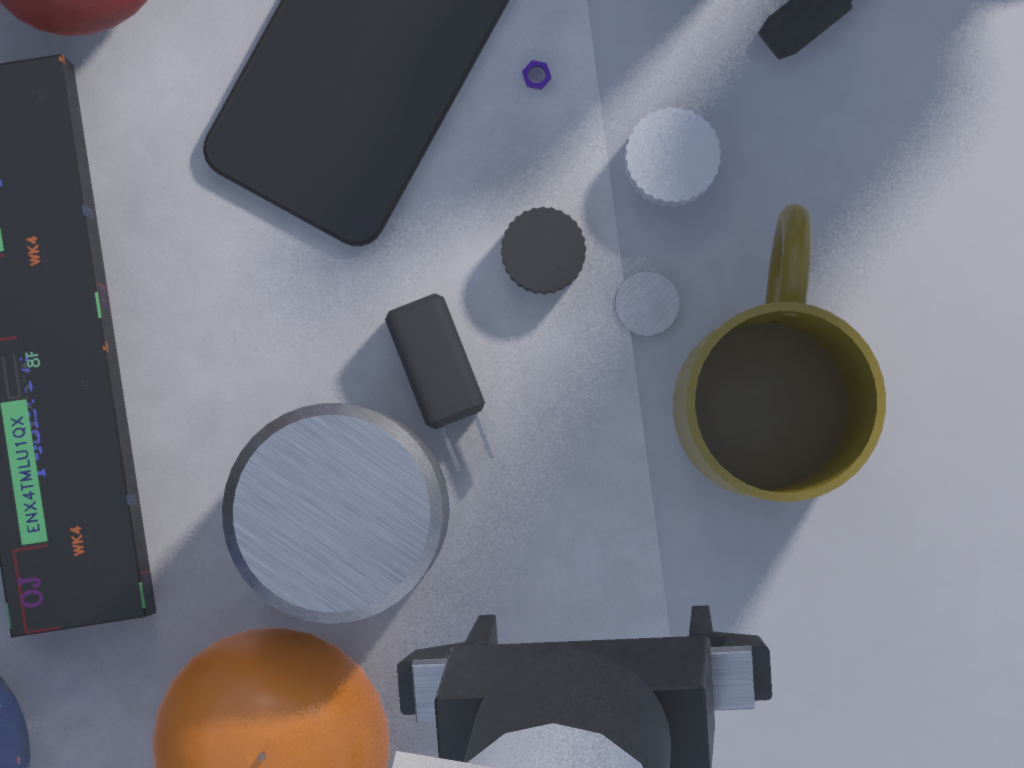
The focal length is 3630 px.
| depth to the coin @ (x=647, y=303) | 132 centimetres |
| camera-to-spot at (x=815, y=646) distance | 132 centimetres |
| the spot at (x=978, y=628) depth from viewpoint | 132 centimetres |
